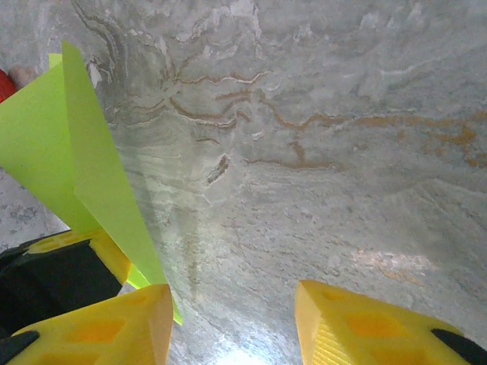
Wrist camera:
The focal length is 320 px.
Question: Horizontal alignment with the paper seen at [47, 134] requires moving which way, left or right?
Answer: left

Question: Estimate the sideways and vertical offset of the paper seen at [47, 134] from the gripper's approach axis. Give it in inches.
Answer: left: 4.0 in; up: 0.8 in

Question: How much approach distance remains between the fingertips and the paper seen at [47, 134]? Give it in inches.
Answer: 3.8 in

